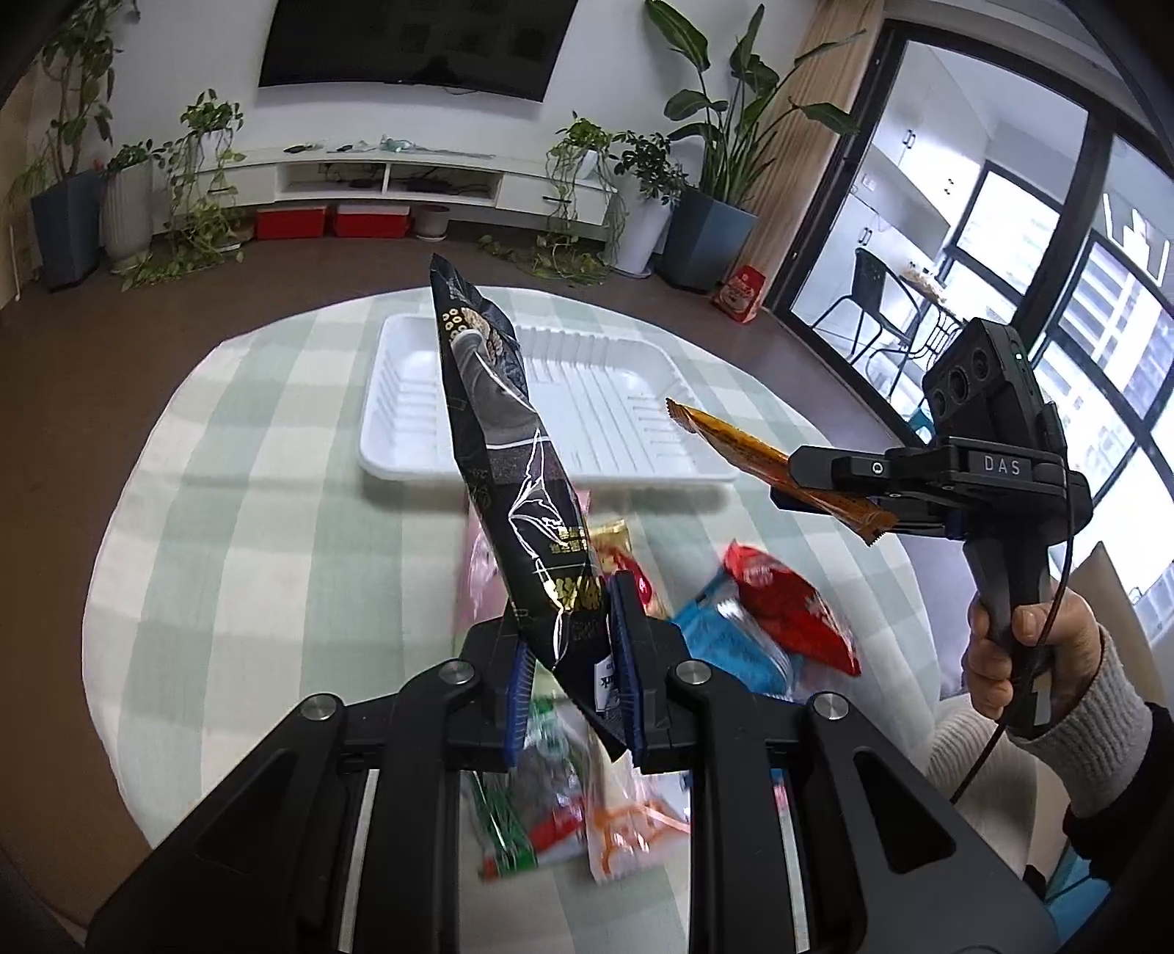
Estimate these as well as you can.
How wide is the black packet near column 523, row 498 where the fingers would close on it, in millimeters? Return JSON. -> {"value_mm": 23}
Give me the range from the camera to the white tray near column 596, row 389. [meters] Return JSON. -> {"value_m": 0.415}
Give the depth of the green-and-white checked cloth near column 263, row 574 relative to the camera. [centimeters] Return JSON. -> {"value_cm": 19.9}
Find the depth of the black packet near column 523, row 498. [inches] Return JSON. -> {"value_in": 4.0}
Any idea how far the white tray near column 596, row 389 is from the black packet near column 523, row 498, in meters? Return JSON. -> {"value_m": 0.324}
